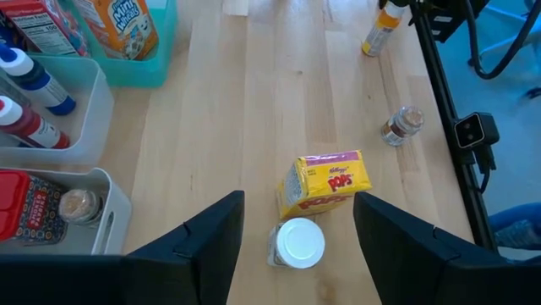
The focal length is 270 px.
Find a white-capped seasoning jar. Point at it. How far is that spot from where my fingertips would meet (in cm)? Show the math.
Where the fingertips would meet: pixel (298, 203), depth ≈ 11.0 cm
White-capped seasoning jar: pixel (301, 242), depth ≈ 24.9 cm
Forward = object depth − fingertip depth = 24.9 − 11.0 = 13.9 cm
Right of the fingertips ≈ 1.6 cm
Down from the fingertips ≈ 6.1 cm
Distance = √(forward² + right² + down²) = √(13.9² + 1.6² + 6.1²) = 15.3 cm
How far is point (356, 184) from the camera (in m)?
0.259
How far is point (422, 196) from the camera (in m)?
0.399
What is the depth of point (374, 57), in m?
0.492
